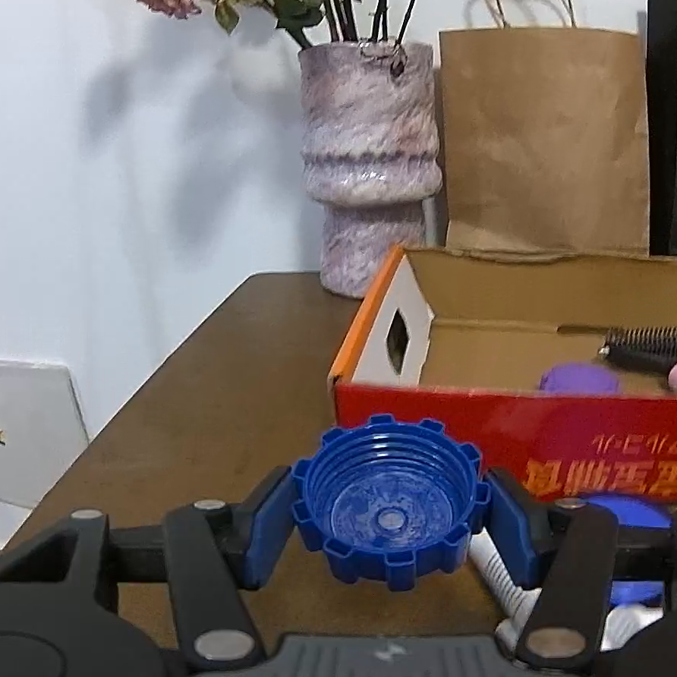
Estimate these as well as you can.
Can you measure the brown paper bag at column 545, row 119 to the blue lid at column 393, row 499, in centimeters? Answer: 45.9 cm
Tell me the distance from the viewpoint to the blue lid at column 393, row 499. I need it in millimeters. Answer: 146 mm
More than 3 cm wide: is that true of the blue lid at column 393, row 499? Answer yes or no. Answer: Yes
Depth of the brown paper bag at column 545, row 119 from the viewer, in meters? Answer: 0.498 m
